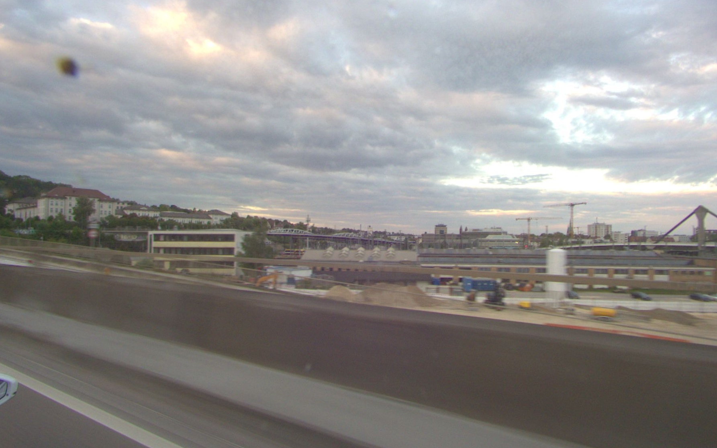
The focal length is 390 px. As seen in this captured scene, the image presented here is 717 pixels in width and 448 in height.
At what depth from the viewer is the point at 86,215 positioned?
29.5 meters

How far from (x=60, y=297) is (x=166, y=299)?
9.10 feet

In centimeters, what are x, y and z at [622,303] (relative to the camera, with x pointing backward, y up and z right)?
(-7214, -1425, 4910)

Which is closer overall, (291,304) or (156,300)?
(156,300)

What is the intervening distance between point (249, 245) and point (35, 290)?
74.7 m

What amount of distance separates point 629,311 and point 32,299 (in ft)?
240

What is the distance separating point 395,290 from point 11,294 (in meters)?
57.7

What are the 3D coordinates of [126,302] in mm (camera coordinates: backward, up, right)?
(-5252, -986, -3049)

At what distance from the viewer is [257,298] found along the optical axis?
2115 centimetres

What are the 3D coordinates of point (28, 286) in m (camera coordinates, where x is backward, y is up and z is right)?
(-6.98, -1.05, -5.74)

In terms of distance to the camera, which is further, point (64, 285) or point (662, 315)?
point (662, 315)

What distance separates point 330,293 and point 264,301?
3658 millimetres

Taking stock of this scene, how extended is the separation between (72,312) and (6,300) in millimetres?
2572

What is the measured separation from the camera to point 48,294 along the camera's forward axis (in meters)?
6.53

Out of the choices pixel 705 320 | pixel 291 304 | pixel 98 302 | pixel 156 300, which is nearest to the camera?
pixel 156 300

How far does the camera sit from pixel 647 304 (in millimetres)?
71653

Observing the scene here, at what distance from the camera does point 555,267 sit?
59176 mm

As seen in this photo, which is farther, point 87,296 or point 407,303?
point 407,303

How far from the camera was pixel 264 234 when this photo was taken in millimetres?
80384

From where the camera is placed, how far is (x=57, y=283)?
21.1ft

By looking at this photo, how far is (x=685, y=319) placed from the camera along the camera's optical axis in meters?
57.4

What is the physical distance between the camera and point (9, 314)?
6.10 metres

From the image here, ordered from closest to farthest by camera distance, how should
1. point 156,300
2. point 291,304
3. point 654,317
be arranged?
point 156,300, point 291,304, point 654,317
